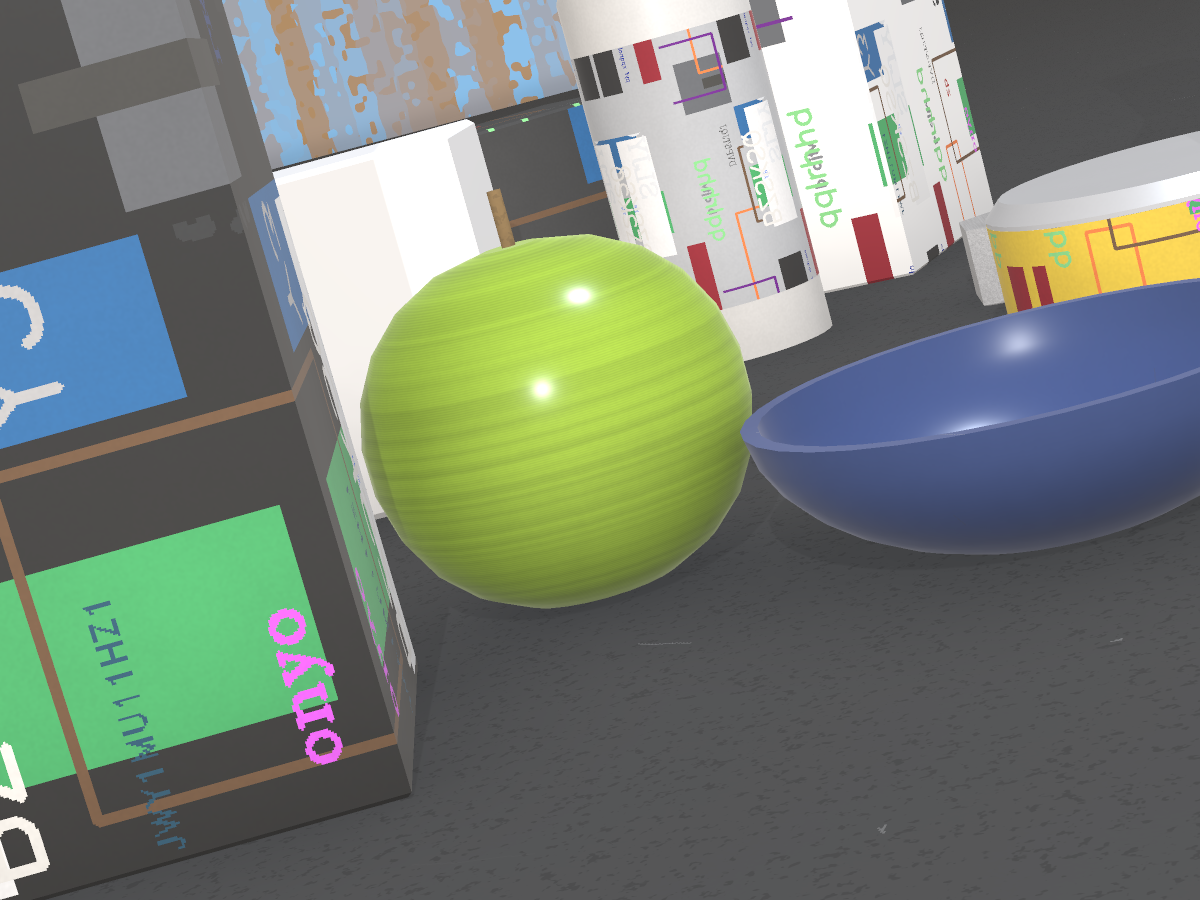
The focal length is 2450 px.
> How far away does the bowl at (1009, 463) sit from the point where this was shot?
~36.0 centimeters.
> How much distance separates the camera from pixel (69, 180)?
~33.4 centimeters.
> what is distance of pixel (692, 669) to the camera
~37.7 centimeters.
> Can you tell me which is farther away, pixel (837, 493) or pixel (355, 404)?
Pixel (355, 404).
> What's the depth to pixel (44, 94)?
~33.2 centimeters.
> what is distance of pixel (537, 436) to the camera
~40.3 centimeters.
